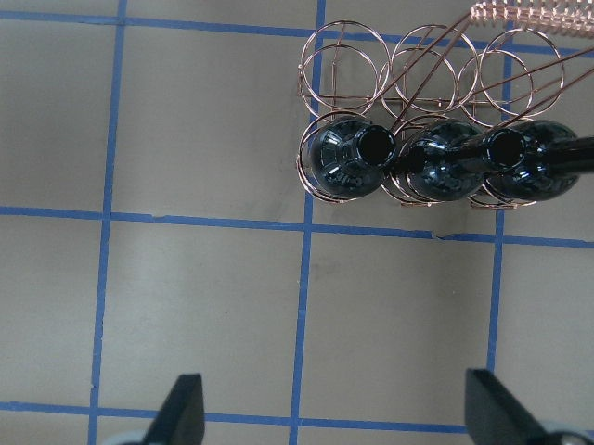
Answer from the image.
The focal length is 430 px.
The distance between the lens and the bottle mouths seen at column 377, row 147 is 0.270 metres.
The range from the camera to pixel column 50, row 95 is 0.514 metres.
In this image, the depth of pixel column 232, row 284 is roughly 0.520 metres.
Relative to the camera, pixel column 569, row 398 sits at a depth of 0.529 metres.
The estimated depth of pixel column 458, row 283 from the camera is 0.526 metres.
Pixel column 216, row 392 lies at roughly 0.520 metres from the camera.
The distance between the lens and pixel column 427, row 210 is 0.525 metres.
